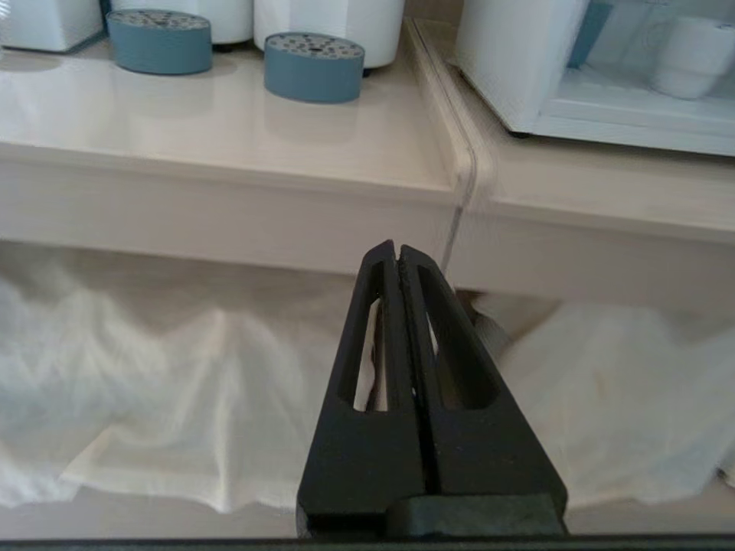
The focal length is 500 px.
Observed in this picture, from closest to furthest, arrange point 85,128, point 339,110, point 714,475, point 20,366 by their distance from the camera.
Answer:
point 85,128 < point 339,110 < point 20,366 < point 714,475

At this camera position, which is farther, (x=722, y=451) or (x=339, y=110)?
(x=722, y=451)

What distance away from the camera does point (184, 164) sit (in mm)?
416

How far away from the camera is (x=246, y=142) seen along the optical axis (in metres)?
0.463

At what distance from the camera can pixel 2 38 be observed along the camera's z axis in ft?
1.908

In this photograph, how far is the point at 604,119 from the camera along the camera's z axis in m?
0.539

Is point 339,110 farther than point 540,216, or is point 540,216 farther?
point 339,110

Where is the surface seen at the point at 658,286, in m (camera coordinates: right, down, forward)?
(0.289, 0.011, 0.501)

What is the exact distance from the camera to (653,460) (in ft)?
2.490

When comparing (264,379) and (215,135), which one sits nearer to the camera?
(215,135)

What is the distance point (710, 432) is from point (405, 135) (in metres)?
0.645

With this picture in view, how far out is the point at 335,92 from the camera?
0.576 metres

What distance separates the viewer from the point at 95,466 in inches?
27.44

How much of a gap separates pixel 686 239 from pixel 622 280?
0.065 meters

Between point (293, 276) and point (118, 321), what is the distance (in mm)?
248

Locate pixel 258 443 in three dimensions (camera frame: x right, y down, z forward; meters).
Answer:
(-0.159, 0.244, 0.720)

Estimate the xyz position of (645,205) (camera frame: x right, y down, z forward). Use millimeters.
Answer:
(258, -65, 470)

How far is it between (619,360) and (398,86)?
0.487m

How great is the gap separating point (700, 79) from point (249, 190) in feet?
1.667

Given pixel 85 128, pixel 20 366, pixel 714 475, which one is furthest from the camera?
pixel 714 475

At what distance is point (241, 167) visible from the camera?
42.1cm

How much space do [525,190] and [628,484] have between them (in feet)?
1.866

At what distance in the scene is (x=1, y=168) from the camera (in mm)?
416
